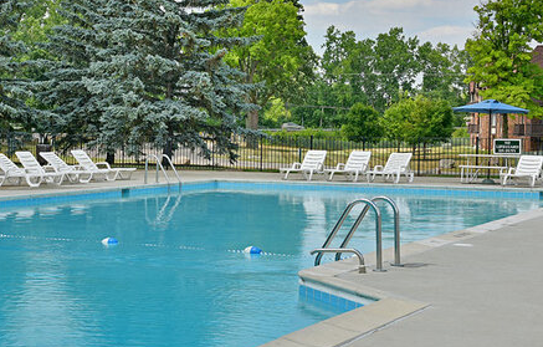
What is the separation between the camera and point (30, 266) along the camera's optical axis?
9115 millimetres

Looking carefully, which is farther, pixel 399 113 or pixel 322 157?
pixel 399 113

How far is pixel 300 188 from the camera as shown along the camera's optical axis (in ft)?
68.6

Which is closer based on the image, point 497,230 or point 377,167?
point 497,230

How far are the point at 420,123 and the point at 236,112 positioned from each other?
94.7 feet

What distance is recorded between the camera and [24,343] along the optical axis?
588 centimetres

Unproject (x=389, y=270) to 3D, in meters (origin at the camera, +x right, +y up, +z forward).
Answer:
(1.21, -0.99, 7.54)

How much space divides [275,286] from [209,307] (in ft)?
3.54

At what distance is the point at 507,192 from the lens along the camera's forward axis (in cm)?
1917

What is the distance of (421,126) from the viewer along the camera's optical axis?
54289 millimetres

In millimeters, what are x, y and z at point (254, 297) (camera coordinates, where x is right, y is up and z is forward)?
(-179, -1274, 7502)

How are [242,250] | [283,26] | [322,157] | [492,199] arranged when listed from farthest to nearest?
[283,26], [322,157], [492,199], [242,250]

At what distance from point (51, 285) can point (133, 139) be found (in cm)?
1832

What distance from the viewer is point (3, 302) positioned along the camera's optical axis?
7.27 meters

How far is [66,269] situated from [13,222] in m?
4.87

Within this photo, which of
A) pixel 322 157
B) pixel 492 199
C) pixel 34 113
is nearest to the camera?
pixel 492 199

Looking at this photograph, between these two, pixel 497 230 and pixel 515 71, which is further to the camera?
pixel 515 71

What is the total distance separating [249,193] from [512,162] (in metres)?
16.8

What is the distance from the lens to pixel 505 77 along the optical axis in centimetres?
3171

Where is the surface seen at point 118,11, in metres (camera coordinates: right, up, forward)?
(-5.87, 6.21, 27.90)

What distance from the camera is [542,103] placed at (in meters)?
39.6

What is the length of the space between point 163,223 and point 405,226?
14.4 ft

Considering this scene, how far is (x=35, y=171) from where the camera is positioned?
1846 centimetres
